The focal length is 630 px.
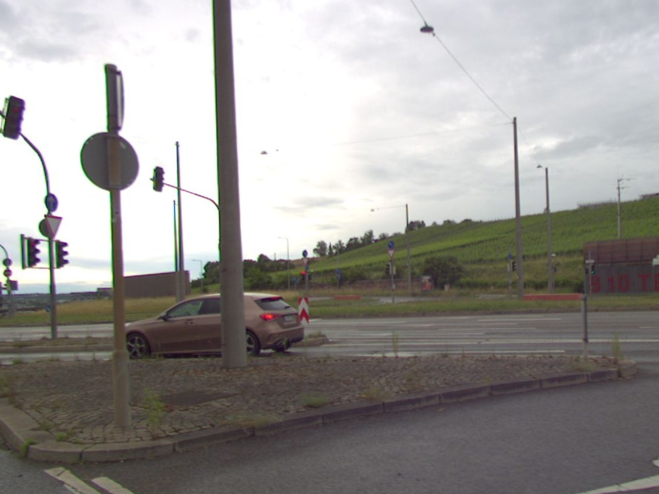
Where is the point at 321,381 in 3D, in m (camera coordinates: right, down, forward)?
(-0.10, 1.80, 8.71)

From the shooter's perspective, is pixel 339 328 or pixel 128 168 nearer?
pixel 128 168

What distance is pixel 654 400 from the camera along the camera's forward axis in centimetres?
682

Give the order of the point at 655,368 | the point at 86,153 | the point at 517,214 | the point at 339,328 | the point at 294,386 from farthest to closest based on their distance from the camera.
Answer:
the point at 517,214 > the point at 339,328 > the point at 655,368 > the point at 294,386 > the point at 86,153

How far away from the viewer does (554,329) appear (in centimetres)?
1671

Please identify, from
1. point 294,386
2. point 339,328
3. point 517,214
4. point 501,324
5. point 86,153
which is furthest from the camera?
point 517,214

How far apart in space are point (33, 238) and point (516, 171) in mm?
29257

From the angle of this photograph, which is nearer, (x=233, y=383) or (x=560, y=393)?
(x=560, y=393)

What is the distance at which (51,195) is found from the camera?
21764 millimetres

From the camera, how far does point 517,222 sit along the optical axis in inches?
1583

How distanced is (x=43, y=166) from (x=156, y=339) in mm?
9387

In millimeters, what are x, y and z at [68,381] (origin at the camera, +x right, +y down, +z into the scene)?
(-3917, 2028, 10294)

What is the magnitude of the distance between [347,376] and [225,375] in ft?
6.27

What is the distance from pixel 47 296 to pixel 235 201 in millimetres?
30907

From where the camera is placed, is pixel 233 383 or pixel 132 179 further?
pixel 233 383

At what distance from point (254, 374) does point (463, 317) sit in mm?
15764

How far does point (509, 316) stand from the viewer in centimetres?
2329

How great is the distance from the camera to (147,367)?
11546 millimetres

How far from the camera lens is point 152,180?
29004 millimetres

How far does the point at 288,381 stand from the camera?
903 cm

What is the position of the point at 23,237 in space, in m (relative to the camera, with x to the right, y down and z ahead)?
(-8.95, -0.22, 20.58)

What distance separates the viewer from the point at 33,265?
20.5m

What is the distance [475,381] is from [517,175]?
34492 mm
